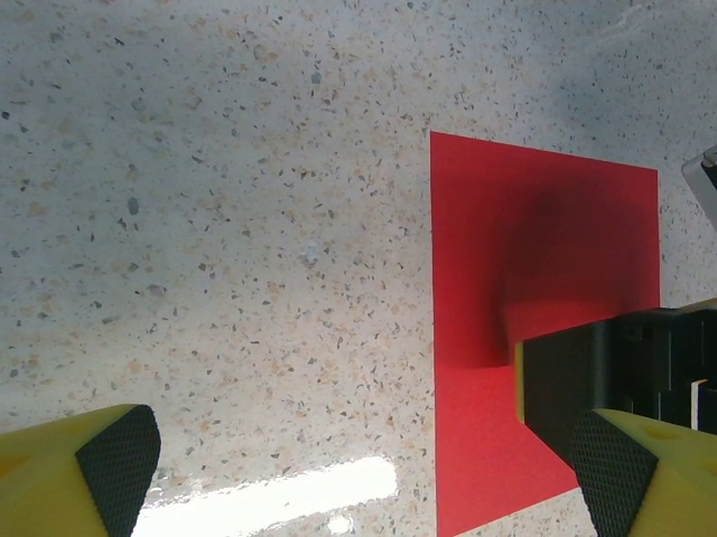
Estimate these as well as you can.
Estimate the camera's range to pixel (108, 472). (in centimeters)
About 8cm
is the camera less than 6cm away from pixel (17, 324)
No
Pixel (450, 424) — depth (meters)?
About 0.20m
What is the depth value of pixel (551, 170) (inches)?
About 9in
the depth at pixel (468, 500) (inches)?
About 8in
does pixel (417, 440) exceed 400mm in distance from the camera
No
